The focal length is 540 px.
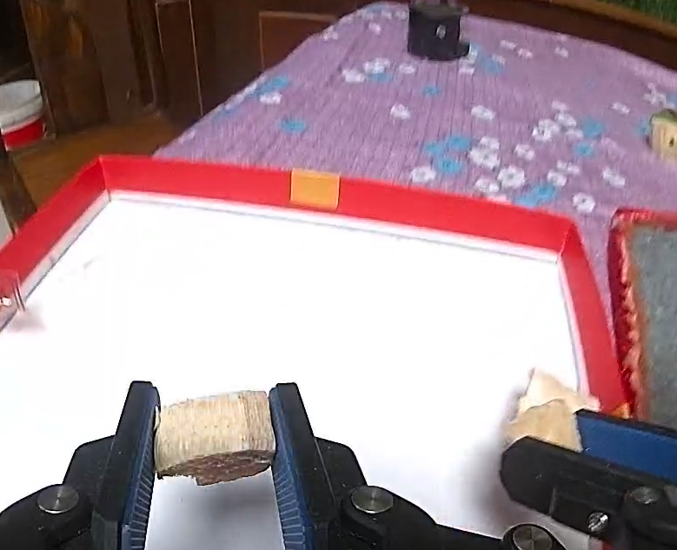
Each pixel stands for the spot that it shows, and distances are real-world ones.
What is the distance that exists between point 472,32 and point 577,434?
0.66 m

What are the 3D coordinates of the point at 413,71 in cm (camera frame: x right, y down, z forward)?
(8.5, -20.7, 52.5)

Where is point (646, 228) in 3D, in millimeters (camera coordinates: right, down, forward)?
(207, -29, 312)

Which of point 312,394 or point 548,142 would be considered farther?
point 548,142

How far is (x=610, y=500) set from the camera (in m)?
0.10

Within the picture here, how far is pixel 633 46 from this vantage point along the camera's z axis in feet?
3.91

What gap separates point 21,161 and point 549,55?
3.088 ft

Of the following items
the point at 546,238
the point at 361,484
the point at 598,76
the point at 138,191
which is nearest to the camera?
the point at 361,484

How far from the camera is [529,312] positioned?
0.24 meters

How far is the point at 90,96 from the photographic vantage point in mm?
953

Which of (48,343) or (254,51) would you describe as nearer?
(48,343)

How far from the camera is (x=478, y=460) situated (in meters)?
0.18

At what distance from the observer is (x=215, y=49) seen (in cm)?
148.6

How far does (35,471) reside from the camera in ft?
0.51

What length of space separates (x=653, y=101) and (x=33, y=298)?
2.223 ft

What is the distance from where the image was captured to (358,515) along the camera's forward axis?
79mm

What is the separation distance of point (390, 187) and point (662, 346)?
0.17 metres

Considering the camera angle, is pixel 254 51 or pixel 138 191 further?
pixel 254 51

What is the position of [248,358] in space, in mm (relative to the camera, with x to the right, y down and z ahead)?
(-35, 33, 207)

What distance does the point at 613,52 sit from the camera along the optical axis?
26.63 inches

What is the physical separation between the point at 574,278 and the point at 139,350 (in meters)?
0.20

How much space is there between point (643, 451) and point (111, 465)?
0.452 feet

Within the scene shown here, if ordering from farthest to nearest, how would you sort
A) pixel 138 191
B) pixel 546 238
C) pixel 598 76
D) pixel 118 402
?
pixel 598 76 → pixel 138 191 → pixel 546 238 → pixel 118 402
